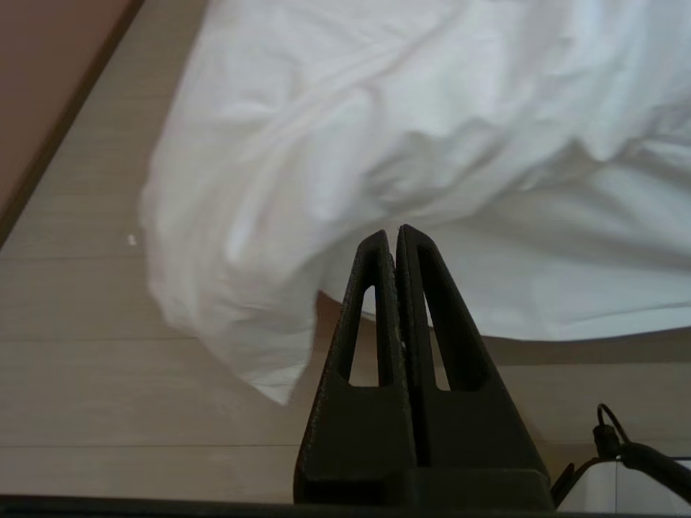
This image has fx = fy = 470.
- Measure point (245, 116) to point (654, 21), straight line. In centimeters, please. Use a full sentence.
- Measured in 3D, the distance from point (245, 116) to point (654, 21) is 27.7 centimeters.
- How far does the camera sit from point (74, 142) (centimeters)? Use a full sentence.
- Measured from the camera, point (74, 142) is 129.2 centimeters away.
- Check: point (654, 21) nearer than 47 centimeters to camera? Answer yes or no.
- Yes.
